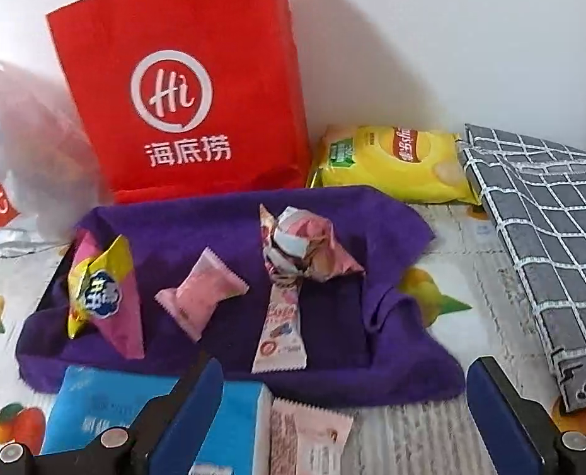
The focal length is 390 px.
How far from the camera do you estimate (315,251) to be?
0.972 ft

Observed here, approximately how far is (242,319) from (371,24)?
0.347m

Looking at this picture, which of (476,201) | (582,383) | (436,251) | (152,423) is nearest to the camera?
(152,423)

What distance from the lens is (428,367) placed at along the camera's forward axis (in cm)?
24.1

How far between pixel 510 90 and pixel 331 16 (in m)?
0.247

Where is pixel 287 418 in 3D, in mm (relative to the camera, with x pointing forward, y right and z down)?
(224, -6, 112)

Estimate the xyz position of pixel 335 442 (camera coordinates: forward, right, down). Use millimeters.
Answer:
(224, 24, 132)

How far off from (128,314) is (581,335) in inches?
14.38

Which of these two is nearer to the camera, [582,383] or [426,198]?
[582,383]

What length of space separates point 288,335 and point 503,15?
432mm

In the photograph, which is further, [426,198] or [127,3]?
[426,198]

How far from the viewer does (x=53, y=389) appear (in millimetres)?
278

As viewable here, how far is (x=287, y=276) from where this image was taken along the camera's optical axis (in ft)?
1.036

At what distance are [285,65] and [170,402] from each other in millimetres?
288

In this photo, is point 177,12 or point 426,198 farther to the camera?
point 426,198

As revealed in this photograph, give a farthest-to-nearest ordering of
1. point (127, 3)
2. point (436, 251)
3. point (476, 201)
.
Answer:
point (476, 201) → point (436, 251) → point (127, 3)

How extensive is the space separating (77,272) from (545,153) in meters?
0.529

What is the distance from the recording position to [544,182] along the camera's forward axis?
1.237ft

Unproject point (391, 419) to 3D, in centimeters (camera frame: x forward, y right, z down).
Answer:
(24.0, 6.5, 12.5)

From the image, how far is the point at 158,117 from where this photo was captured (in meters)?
0.351

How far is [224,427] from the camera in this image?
19.6 cm

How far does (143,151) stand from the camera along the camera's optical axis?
381 mm

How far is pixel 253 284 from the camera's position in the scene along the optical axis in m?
0.347
